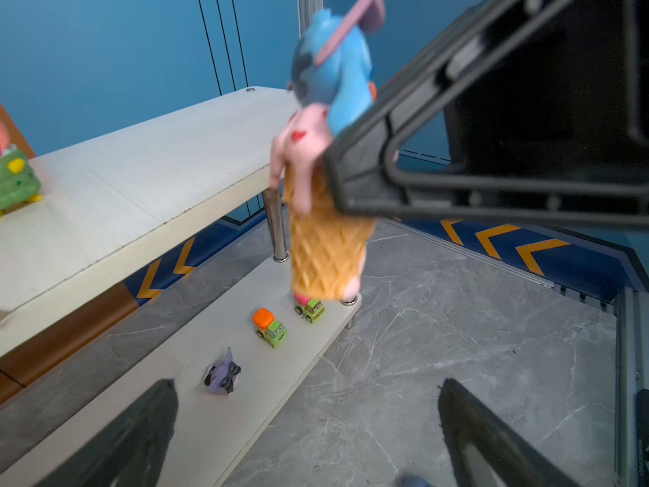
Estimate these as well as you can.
If the waffle cone and the purple horned toy were swept rightward together in the camera's view, which of the purple horned toy or the waffle cone would be at the back, liable to be bumped from behind?
Answer:
the purple horned toy
Adding atmospheric haze in post, where far objects fade toward gray, which of the purple horned toy or the glossy blue figurine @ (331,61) would fade more toward gray?
Answer:
the purple horned toy
If the image is turned a quarter turn clockwise, does the glossy blue figurine end up higher or lower than the purple horned toy?
Answer:
lower
If a fog effect that thickens with distance were added to this image, which of the glossy blue figurine or the purple horned toy would stay more clearly visible?
Answer:
the glossy blue figurine
In a top-to-bottom list of what's in the photo, would the waffle cone be placed ahead of the purple horned toy?
Answer:
yes
If the photo were a map with north at the top, would the glossy blue figurine be north of the waffle cone?
Answer:
yes
